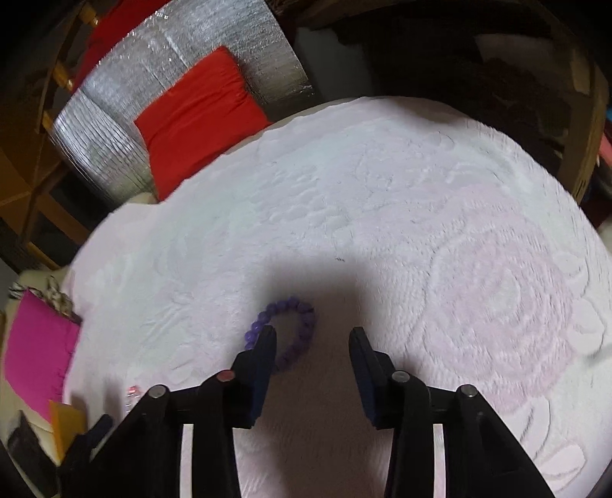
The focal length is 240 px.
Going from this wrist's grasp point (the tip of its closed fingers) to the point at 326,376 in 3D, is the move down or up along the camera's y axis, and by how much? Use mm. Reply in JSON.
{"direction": "down", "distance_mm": 30}

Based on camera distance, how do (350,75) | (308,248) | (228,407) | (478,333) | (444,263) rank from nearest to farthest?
(228,407)
(478,333)
(444,263)
(308,248)
(350,75)

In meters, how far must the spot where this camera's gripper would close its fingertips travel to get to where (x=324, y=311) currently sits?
0.03

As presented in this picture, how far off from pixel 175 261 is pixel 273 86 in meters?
0.71

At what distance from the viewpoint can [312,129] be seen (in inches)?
12.68

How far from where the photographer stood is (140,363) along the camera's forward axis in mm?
206

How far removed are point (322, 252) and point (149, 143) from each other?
78.8 centimetres

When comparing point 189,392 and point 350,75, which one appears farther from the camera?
point 350,75

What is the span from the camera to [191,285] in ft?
0.76

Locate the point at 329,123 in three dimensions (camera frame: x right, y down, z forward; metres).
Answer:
(0.030, -0.228, 0.315)

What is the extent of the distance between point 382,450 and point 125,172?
114.3cm

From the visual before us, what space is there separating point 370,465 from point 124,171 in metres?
1.14

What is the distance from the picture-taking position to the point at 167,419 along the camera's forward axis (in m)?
0.05

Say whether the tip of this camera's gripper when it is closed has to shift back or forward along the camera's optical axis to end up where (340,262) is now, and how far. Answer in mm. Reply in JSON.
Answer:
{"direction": "forward", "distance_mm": 46}

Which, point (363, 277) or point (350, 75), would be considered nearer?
point (363, 277)

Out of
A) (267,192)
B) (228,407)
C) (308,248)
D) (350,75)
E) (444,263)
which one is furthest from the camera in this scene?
(350,75)

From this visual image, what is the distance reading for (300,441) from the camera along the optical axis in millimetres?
119

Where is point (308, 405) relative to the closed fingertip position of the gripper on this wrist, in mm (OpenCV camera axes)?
(-2, 49, 2)

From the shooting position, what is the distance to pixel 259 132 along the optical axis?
0.50m

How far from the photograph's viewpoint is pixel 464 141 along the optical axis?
0.626 ft

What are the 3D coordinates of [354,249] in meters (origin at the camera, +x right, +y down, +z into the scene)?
(0.034, -0.015, 0.176)

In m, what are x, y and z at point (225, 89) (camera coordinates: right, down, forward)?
(-0.242, -0.518, 0.498)

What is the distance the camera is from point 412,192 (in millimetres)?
182

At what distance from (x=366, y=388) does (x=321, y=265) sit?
0.371 ft

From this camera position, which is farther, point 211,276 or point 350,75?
point 350,75

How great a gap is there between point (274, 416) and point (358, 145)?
28.3 cm

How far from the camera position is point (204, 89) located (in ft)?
1.62
